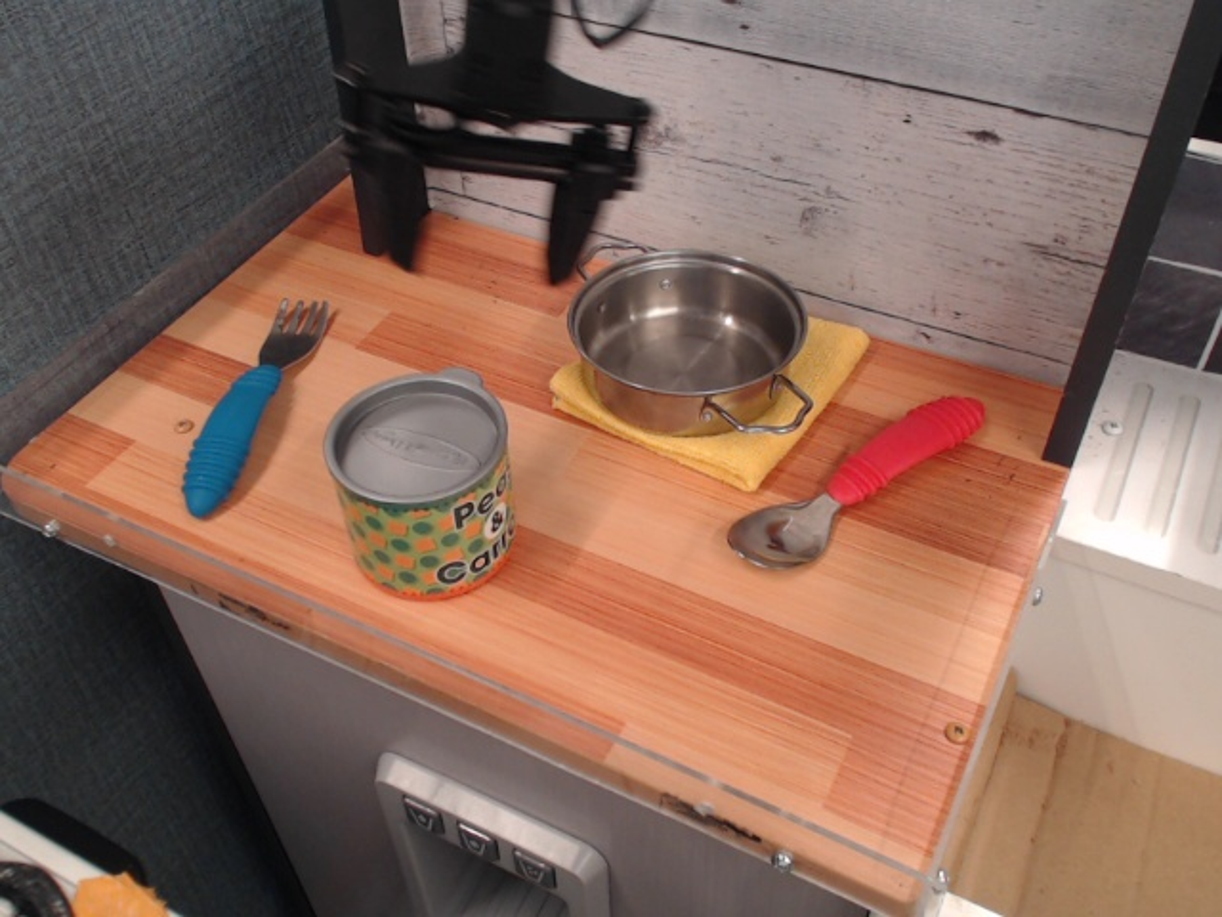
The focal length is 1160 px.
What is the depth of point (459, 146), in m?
0.388
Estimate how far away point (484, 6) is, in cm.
34.9
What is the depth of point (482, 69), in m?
0.363
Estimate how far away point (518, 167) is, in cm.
39.5
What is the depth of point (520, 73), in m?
0.365
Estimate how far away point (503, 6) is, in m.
0.349
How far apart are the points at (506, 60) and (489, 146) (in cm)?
3.6
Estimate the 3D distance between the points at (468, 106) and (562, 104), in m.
0.032
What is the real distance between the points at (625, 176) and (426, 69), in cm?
7.5
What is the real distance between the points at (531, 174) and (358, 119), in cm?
6.0
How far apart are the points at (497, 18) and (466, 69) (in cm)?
1.9
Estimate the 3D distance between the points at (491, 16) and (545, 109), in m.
0.037
